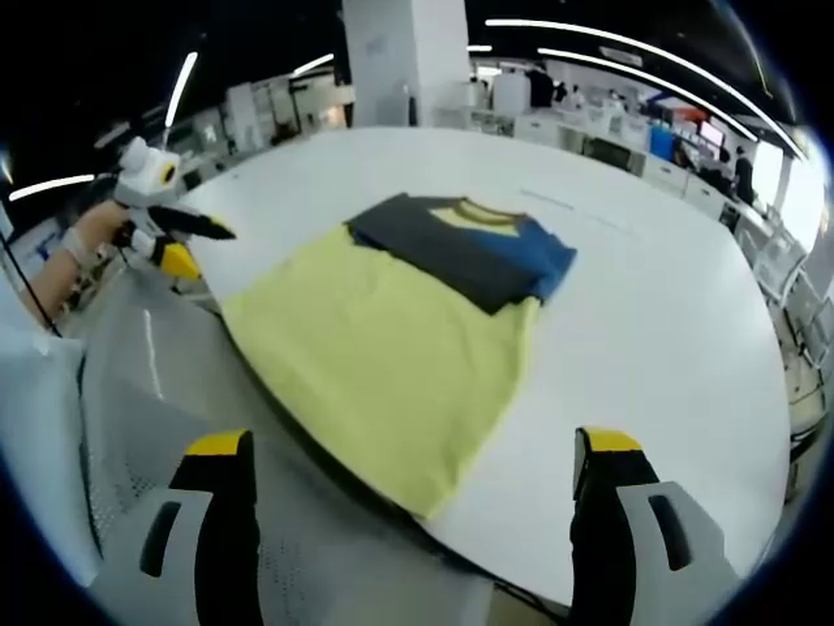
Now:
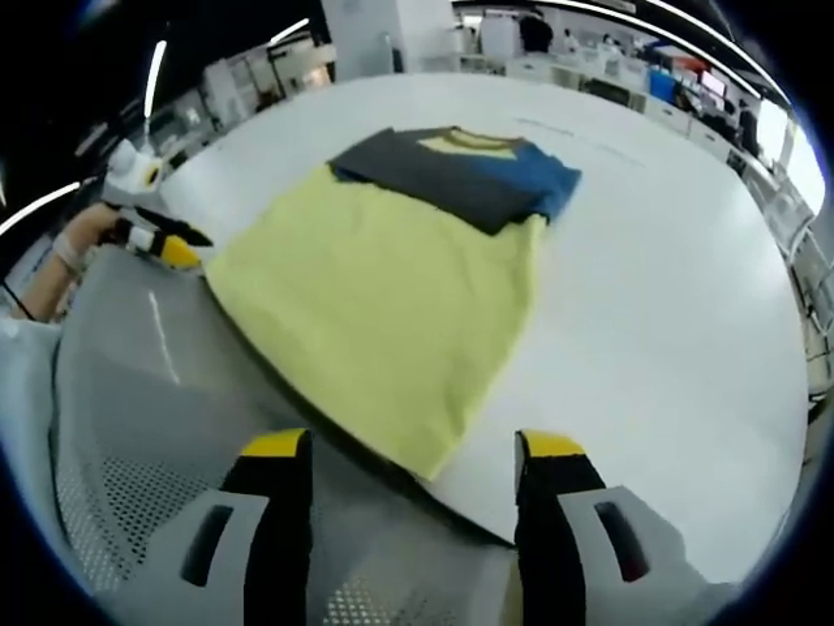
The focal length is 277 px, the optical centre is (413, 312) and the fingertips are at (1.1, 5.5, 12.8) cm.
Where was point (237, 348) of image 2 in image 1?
[252, 391]
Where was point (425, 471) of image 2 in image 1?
[424, 513]
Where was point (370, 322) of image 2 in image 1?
[380, 384]
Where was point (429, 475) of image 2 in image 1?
[427, 516]
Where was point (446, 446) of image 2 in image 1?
[442, 494]
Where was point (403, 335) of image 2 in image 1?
[409, 399]
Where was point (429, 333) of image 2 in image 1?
[432, 399]
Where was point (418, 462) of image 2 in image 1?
[418, 505]
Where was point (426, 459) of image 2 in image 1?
[425, 503]
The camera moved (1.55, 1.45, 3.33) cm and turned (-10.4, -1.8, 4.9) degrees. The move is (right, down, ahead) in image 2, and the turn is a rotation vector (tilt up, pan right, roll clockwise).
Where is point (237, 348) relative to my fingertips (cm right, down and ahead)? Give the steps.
Same point in image 1: (252, 391)
Lens distortion: too large to triangulate
Depth ~ 21.8 cm
Right of the camera ~ -16.2 cm
Down from the camera ~ 3.3 cm
Offset = (right, down, depth) - fingertips = (-16.2, 3.3, 21.8) - (1.1, 5.5, 12.8) = (-17.3, -2.2, 9.0) cm
Between the fingers? no
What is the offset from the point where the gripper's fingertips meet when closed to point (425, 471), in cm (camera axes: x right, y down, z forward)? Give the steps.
Same point in image 1: (424, 513)
Lens distortion: too large to triangulate
Depth ~ 13.6 cm
Right of the camera ~ 0.7 cm
Down from the camera ~ 8.8 cm
Offset = (right, down, depth) - fingertips = (0.7, 8.8, 13.6) - (1.1, 5.5, 12.8) = (-0.4, 3.3, 0.8) cm
Between the fingers? no
